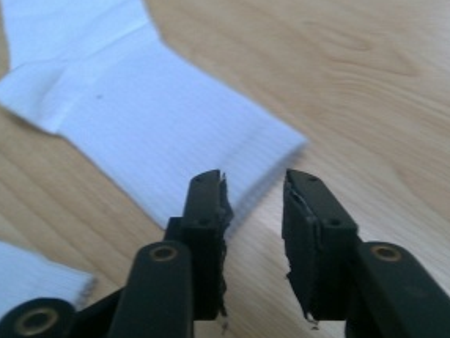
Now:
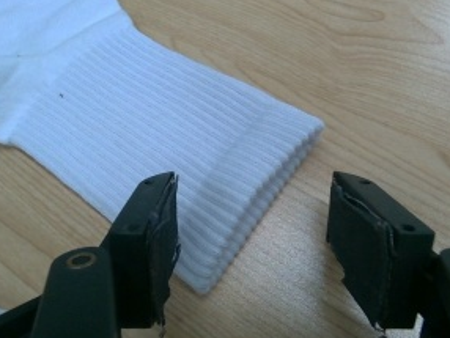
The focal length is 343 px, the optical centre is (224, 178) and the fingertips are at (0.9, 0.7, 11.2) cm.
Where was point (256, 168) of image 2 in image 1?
[250, 171]
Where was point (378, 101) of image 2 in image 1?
[355, 122]
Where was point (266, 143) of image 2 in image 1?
[260, 152]
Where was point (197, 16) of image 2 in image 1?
[214, 32]
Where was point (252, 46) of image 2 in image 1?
[258, 64]
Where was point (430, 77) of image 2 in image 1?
[400, 105]
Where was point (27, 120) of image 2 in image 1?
[72, 115]
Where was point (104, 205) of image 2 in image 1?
[131, 190]
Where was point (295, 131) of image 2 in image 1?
[282, 144]
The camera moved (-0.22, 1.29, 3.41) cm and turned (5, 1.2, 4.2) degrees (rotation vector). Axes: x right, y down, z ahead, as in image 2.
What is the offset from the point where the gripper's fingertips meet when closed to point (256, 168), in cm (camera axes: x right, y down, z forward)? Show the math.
Same point in image 1: (250, 171)
Lens distortion: small
Without the rotation = (250, 171) rotated by (-5, -1.2, -4.2) degrees = (243, 199)
Disparity in y = 199 − 168 = 31 px
Pixels from centre = 199 − 178 = 21 px
Depth = (focal length × move down − pixels from centre × move ahead) ÷ disparity = (343 × 1.29 − 21 × 3.41) ÷ 31 = (442.47 − 71.61) ÷ 31 = 370.86 ÷ 31 = 12.0 cm
Right of the camera = (x − centre x) × depth ÷ focal length = (256 − 224) × 12.0 ÷ 343 = 1.1 cm
Down from the camera = (y − centre y) × depth ÷ focal length = (168 − 178) × 12.0 ÷ 343 = -0.3 cm
From the fingertips = (right, down, depth) − fingertips = (1.1, -0.3, 12.0) − (0.9, 0.7, 11.2) = (0.2, -1.0, 0.8) cm
If I closed now, would that point be between the fingertips? maybe
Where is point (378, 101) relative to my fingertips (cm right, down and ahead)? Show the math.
Same point in image 1: (355, 122)
Lens distortion: small
Without the rotation = (355, 122) rotated by (-5, -1.2, -4.2) degrees = (342, 144)
Disparity in y = 144 − 101 = 43 px
Pixels from centre = 144 − 178 = -34 px
Depth = (focal length × move down − pixels from centre × move ahead) ÷ disparity = (343 × 1.29 − (-34) × 3.41) ÷ 43 = (442.47 − (-115.94)) ÷ 43 = 558.41 ÷ 43 = 13.0 cm
Right of the camera = (x − centre x) × depth ÷ focal length = (378 − 224) × 13.0 ÷ 343 = 5.8 cm
Down from the camera = (y − centre y) × depth ÷ focal length = (101 − 178) × 13.0 ÷ 343 = -2.9 cm
From the fingertips = (right, down, depth) − fingertips = (5.8, -2.9, 13.0) − (0.9, 0.7, 11.2) = (4.9, -3.6, 1.8) cm
If I closed now, would that point be between the fingertips? no
